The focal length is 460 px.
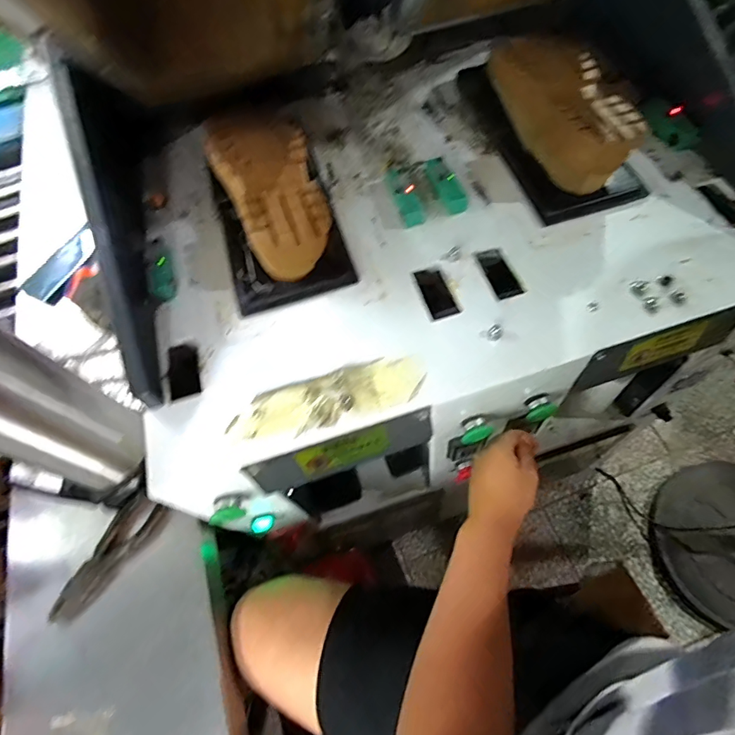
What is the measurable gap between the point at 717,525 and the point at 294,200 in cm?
129.5

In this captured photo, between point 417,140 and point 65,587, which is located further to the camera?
point 417,140

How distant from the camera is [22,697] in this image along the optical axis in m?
0.534

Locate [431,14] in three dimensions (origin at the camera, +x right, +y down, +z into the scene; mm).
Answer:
(102, -556, 707)

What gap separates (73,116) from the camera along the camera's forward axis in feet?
1.739

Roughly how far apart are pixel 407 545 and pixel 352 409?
36.40 inches

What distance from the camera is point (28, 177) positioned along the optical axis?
1002 mm

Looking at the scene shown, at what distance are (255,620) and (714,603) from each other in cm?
116.3

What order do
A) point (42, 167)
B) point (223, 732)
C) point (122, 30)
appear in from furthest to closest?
1. point (42, 167)
2. point (122, 30)
3. point (223, 732)

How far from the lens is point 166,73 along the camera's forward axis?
611 mm

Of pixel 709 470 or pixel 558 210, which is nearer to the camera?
pixel 558 210

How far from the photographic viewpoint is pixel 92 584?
59.1 centimetres

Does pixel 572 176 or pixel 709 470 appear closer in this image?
pixel 572 176

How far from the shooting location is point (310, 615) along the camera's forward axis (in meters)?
0.558

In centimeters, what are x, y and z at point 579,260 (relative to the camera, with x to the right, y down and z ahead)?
(25.7, -13.0, 54.2)

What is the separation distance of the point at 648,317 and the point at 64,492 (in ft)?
2.372

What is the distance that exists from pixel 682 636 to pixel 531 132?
1.222 metres

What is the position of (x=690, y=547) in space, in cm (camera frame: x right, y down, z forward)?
(82.6, 45.8, 114.5)

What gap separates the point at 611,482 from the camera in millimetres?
1293

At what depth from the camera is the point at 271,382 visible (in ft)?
1.705

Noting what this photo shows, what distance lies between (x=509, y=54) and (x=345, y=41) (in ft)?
1.027

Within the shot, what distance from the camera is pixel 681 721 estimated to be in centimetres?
26.6

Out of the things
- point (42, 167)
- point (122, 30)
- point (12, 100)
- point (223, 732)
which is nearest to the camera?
point (223, 732)
